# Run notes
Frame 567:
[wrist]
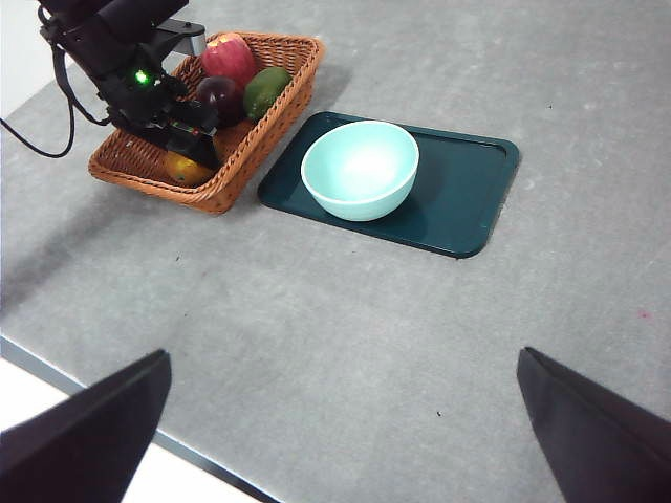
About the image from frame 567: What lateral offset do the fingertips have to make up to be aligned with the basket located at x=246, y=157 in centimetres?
left 10.7

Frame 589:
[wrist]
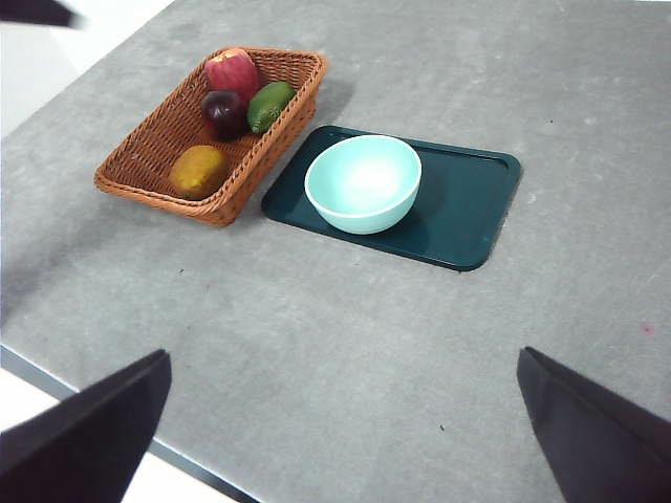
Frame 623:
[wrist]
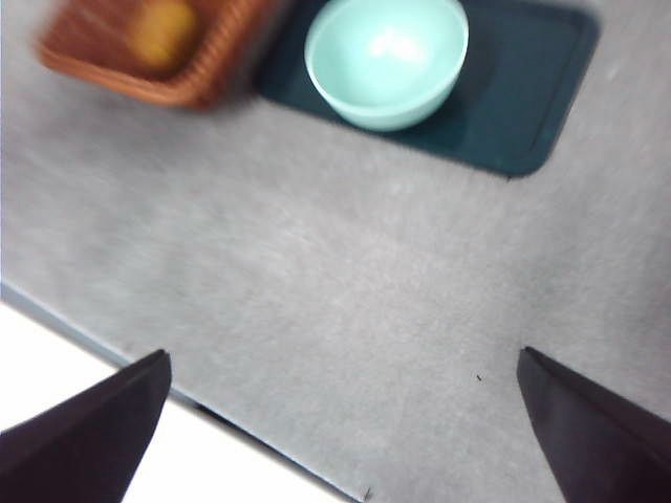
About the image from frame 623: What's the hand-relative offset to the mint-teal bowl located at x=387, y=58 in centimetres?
right 3.6 / up 7.9 / forward 32.8

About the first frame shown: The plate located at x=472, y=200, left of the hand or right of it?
right

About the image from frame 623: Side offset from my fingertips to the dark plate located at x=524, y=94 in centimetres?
right 14.2

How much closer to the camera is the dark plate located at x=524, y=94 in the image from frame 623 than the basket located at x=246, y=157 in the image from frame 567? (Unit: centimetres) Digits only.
14.7

